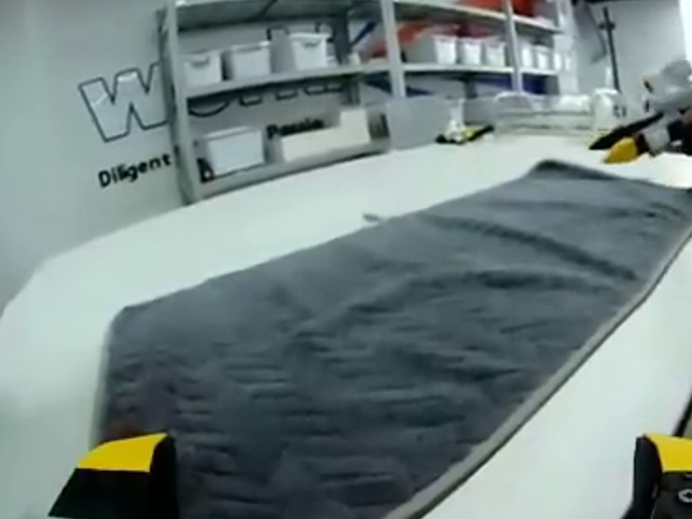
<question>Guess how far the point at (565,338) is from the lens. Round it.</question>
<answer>0.2 meters.</answer>
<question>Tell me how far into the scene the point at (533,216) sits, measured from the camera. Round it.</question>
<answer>0.4 meters.</answer>
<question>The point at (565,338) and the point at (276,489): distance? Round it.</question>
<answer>0.2 meters.</answer>
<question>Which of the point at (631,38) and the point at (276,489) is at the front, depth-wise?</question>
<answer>The point at (276,489).</answer>
